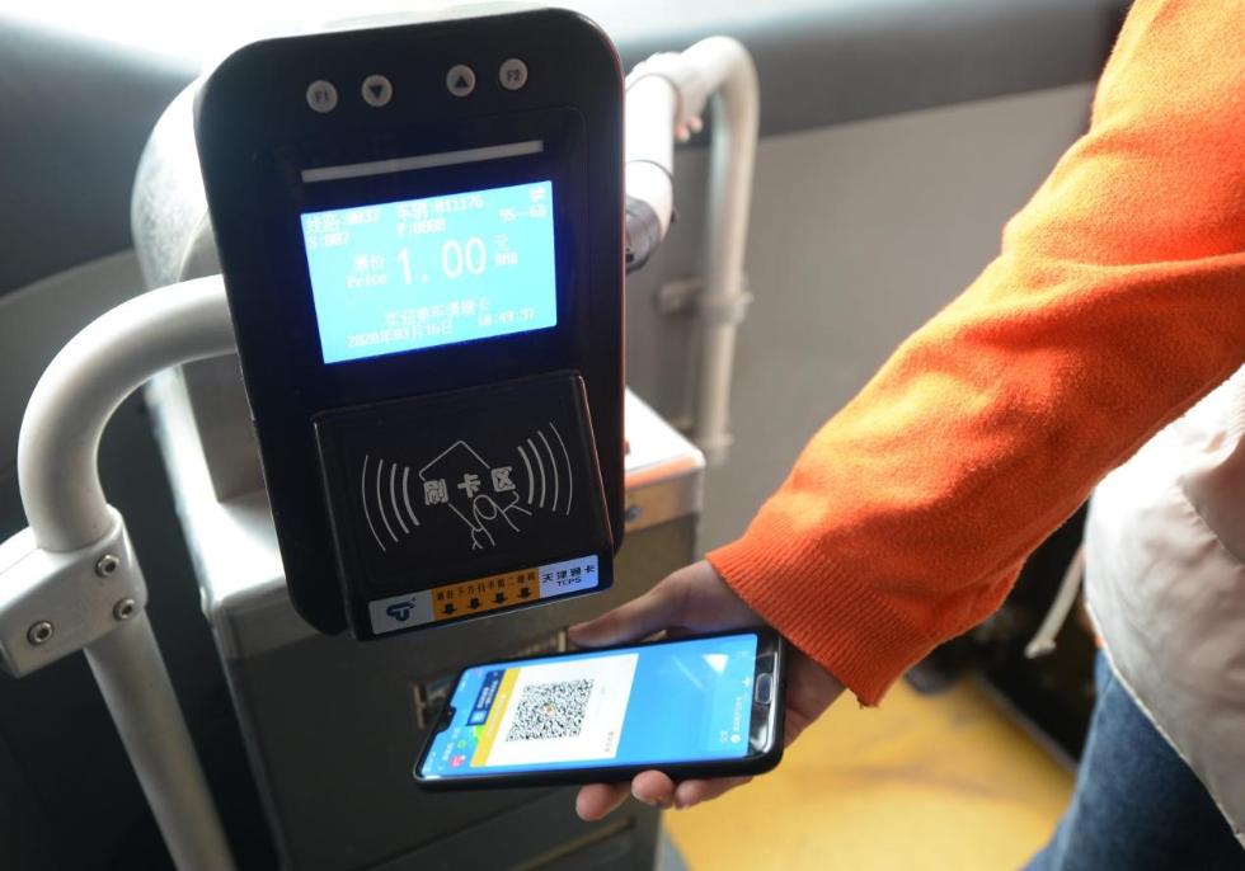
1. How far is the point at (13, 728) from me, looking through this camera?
It's about 71.3 cm away.
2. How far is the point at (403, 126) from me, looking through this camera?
It's about 50.1 cm away.
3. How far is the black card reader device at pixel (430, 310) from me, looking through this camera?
It's about 53.4 cm away.
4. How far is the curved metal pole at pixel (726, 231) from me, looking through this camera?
It's about 89.0 cm away.
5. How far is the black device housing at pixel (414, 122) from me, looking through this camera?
It's about 50.2 cm away.
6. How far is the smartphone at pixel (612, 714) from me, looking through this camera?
It's about 63.8 cm away.
